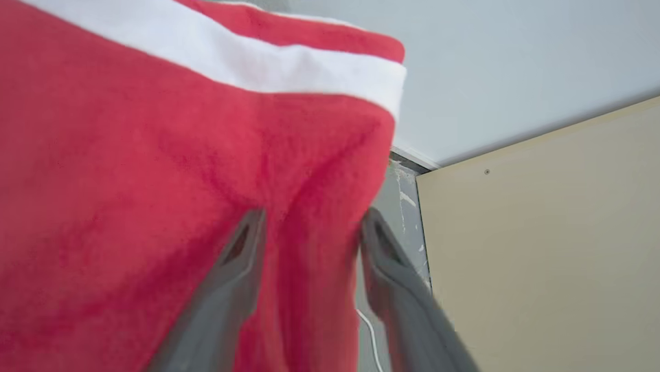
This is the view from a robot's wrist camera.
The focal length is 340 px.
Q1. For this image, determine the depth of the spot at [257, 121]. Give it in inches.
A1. Around 5.0 in.

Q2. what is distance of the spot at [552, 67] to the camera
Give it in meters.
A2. 0.579 m or so.

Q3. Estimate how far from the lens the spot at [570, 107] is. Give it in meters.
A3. Roughly 0.659 m from the viewpoint.

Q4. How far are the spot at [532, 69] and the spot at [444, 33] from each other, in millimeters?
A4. Somewhere around 187 mm.

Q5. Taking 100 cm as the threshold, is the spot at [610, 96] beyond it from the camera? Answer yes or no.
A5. No.

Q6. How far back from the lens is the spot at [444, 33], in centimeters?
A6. It's 52.0 cm away.

